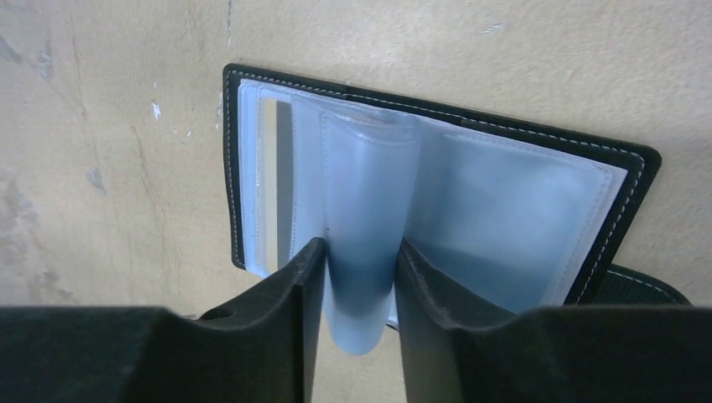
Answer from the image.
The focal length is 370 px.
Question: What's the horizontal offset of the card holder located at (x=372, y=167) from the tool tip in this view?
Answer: Right by 0.5 centimetres.

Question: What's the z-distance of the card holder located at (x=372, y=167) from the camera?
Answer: Roughly 12.6 centimetres.

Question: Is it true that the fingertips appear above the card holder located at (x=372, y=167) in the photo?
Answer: No.

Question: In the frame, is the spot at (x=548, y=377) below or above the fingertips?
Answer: Below.

